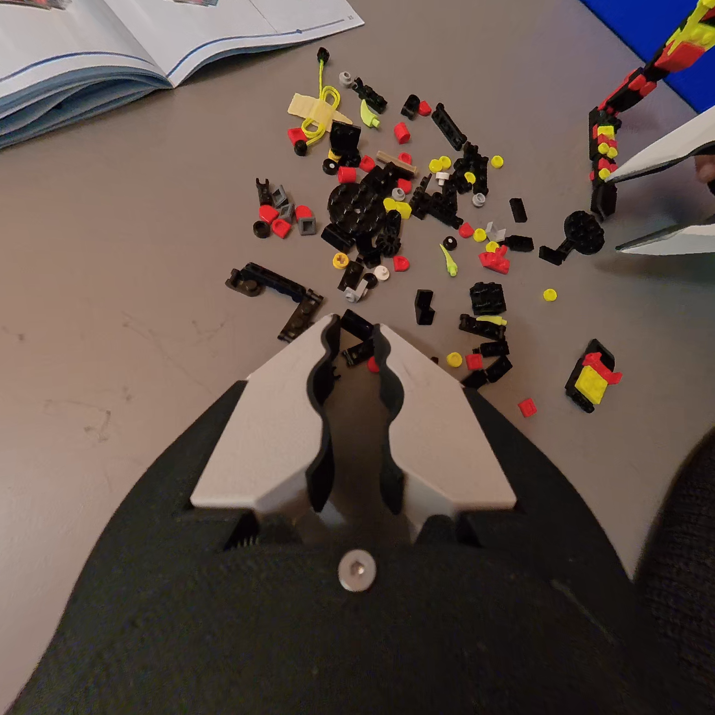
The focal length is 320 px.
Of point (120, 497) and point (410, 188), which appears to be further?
point (410, 188)

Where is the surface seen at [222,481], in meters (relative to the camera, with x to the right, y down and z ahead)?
(-0.029, 0.026, 0.068)

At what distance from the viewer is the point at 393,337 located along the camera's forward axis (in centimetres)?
11.9

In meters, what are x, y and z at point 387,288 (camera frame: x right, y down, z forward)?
(0.017, -0.037, 0.166)

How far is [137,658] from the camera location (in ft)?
0.139

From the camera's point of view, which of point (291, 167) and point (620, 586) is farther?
point (291, 167)

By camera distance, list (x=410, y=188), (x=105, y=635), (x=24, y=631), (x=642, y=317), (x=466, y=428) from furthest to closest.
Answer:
(x=642, y=317) → (x=410, y=188) → (x=24, y=631) → (x=466, y=428) → (x=105, y=635)

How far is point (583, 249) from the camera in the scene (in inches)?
8.31

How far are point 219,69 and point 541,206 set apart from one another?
0.208 meters

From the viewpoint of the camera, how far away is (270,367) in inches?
4.09

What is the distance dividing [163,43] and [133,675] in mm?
232

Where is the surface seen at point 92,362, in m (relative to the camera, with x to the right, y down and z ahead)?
(-0.101, 0.002, 0.123)

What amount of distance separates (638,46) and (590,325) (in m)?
0.302

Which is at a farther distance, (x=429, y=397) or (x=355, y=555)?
(x=429, y=397)

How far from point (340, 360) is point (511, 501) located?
0.099 metres

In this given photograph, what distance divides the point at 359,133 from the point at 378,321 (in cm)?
10.2

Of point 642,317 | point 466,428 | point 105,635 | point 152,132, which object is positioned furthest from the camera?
point 642,317

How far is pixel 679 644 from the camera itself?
14.4cm

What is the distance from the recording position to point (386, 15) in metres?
0.208

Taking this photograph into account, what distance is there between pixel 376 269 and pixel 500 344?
0.080 m

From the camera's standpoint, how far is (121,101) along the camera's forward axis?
5.70 inches

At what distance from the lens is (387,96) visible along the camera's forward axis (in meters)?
0.194

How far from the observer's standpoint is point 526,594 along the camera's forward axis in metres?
0.047
